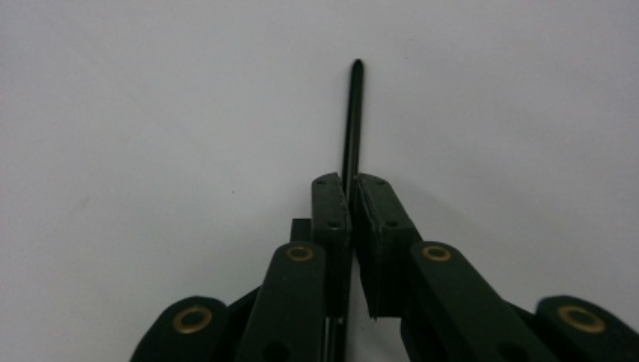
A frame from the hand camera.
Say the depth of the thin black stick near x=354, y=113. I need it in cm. 12.4 cm
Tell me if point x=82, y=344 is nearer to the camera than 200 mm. Yes
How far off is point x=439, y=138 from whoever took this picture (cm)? 12.2 cm
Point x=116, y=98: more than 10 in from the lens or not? No
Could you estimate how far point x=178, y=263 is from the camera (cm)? 10.8 cm
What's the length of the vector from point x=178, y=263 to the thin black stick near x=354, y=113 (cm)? 8.1 cm
